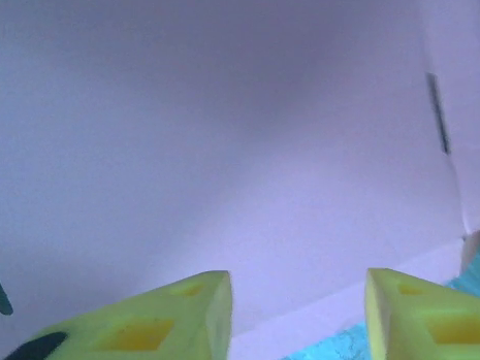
[request] How much more forward travel do the fingers need to be level with the pink box near (214, 97) (inches)? Reply in plain English.
[reply] The pink box near (214, 97) is 4.4 inches ahead.
[request] Sighting down the gripper, is the pink box near (214, 97) within 1 inch of that line?
[reply] no
